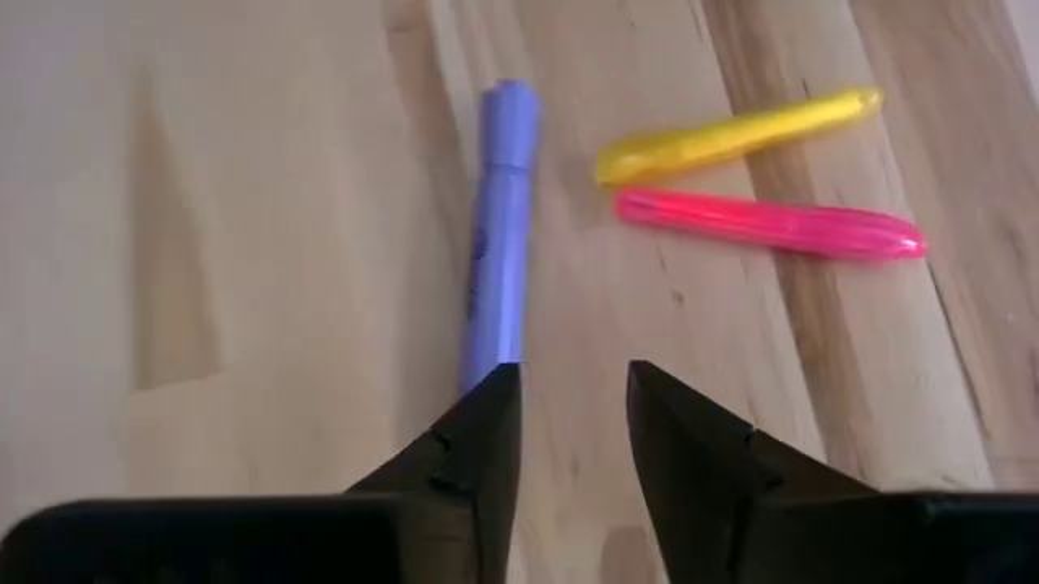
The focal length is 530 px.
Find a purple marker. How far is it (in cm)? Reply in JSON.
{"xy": [510, 114], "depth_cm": 15.9}
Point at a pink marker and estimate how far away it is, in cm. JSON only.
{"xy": [846, 234], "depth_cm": 15.5}
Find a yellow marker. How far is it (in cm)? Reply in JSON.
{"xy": [646, 156], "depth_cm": 15.9}
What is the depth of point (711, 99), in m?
0.17
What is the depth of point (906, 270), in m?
0.16
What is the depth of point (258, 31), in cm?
18.2
